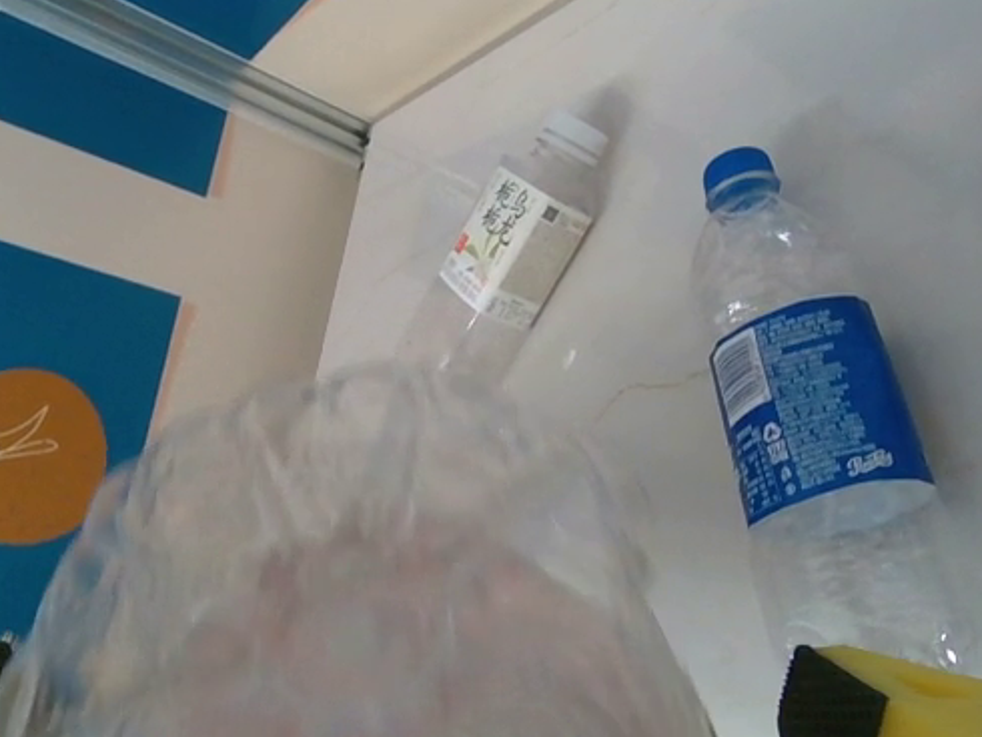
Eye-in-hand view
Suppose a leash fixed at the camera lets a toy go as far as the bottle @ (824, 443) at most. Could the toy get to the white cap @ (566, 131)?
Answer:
no
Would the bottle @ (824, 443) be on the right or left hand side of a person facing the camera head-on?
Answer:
left
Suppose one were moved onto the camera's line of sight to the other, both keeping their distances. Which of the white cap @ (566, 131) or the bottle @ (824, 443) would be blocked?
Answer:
the white cap
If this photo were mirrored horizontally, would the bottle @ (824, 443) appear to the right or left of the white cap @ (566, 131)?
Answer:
left
